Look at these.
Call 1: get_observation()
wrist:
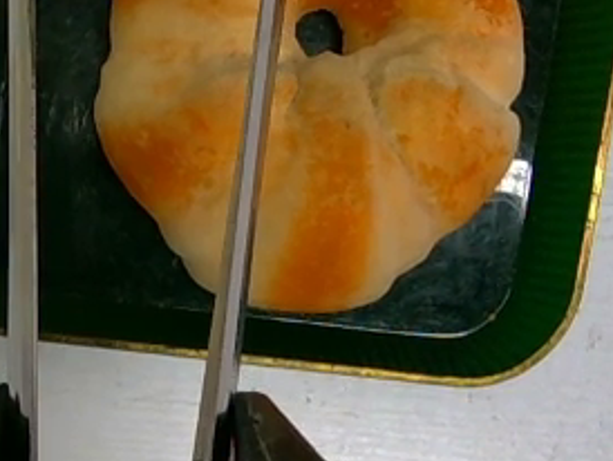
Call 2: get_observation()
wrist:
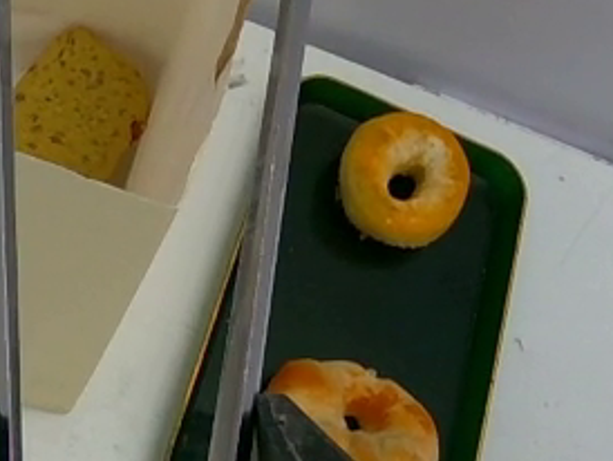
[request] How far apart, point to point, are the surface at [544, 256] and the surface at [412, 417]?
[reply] 188 millimetres
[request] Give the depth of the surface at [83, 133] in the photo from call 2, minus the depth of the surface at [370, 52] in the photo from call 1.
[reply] 278 millimetres
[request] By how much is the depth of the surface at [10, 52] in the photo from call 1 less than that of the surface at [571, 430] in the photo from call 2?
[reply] 366 millimetres
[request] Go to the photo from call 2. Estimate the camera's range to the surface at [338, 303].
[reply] 569 millimetres
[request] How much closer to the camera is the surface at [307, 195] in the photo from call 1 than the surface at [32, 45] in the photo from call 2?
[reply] 326 millimetres
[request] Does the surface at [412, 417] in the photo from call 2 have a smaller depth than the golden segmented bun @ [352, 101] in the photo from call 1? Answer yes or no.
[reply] No
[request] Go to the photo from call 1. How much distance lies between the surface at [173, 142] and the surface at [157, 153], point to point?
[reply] 5 millimetres
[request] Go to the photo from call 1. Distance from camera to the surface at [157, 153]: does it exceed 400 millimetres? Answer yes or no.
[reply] No
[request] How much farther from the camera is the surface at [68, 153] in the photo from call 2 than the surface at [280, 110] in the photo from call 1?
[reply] 293 millimetres
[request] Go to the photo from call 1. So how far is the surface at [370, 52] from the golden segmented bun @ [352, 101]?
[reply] 23 millimetres
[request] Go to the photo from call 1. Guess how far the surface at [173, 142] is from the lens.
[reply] 208 millimetres
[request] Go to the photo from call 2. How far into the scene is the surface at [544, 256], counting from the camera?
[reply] 653 millimetres
